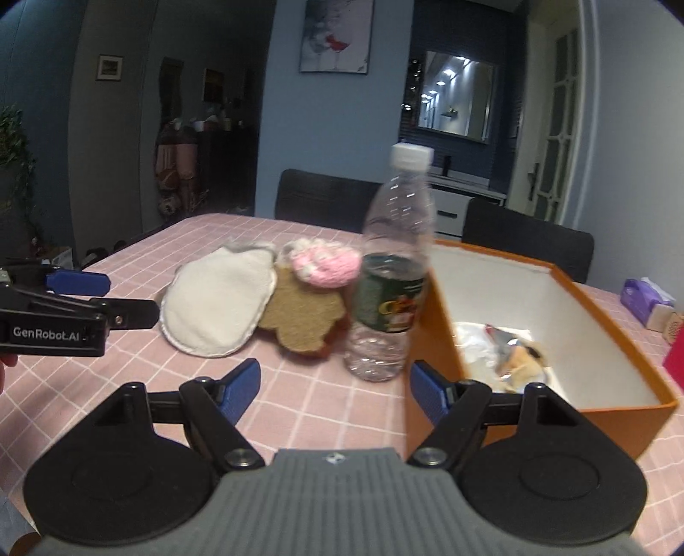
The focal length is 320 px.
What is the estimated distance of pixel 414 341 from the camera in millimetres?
299

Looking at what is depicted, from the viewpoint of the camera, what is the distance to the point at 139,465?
0.046 m

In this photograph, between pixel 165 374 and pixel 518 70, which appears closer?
pixel 165 374

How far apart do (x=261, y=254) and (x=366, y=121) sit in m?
1.787

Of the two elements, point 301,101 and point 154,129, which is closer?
point 301,101

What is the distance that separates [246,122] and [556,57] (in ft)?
11.527

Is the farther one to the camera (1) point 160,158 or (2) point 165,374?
(1) point 160,158

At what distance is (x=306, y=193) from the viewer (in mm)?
827

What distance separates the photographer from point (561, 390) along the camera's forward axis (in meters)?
0.312

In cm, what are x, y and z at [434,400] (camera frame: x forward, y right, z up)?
(10.8, 3.5, -4.0)

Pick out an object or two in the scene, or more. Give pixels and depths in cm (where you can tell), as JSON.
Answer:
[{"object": "crumpled clear plastic bag", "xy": [473, 342]}, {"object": "clear plastic bottle", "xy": [391, 274]}, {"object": "orange box", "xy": [426, 341], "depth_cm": 25.4}, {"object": "shiny snack packet", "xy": [520, 357], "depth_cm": 29.6}]

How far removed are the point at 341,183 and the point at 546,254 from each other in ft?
1.965

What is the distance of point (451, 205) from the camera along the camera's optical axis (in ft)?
6.540

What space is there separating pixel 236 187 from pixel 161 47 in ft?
6.076

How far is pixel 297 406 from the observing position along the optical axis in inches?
10.79

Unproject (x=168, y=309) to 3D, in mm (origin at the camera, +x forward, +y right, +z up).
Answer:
(327, -194, -22)

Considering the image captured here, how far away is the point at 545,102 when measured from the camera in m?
1.435

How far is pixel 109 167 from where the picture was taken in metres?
1.913
